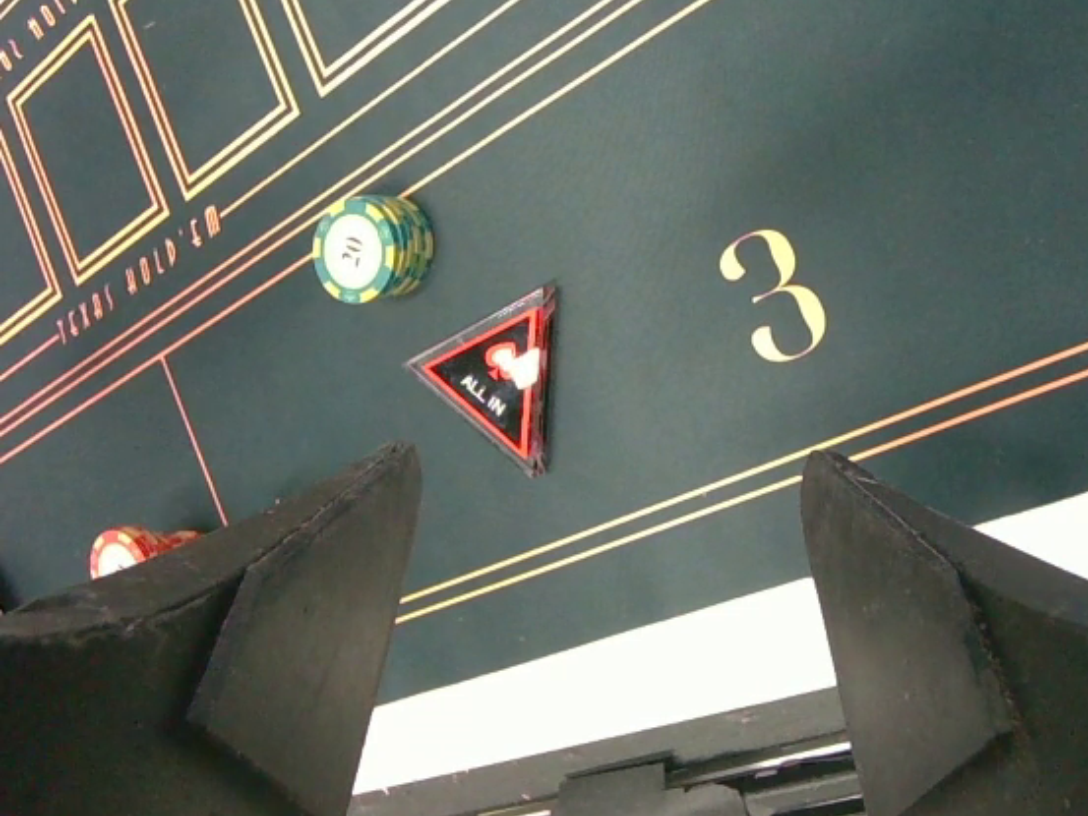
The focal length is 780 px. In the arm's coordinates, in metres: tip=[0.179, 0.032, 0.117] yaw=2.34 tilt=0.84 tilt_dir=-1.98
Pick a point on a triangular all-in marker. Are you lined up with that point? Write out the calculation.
Triangular all-in marker: pixel (492, 370)
Spot straight below the gripper: (756, 383)
Gap right in the picture: about -0.098 m
Gap up in the picture: about -0.001 m
Picture right, in the arm's axes = (cos(yaw), sin(yaw)) = (cos(2.34), sin(2.34)) = (-0.696, 0.718)
Picture up, in the arm's axes = (-sin(yaw), cos(yaw)) = (-0.718, -0.696)
Move = gap right * picture right + gap up * picture up = -0.098 * (-0.696, 0.718) + (-0.001) * (-0.718, -0.696) = (0.069, -0.070) m
Goal = tip + move = (0.179, 0.032) + (0.069, -0.070) = (0.248, -0.038) m
Distance to move = sqrt(0.069^2 + (-0.070)^2) = 0.098 m
Lined up (within 0.02 m)? 0.098 >= 0.02, so no
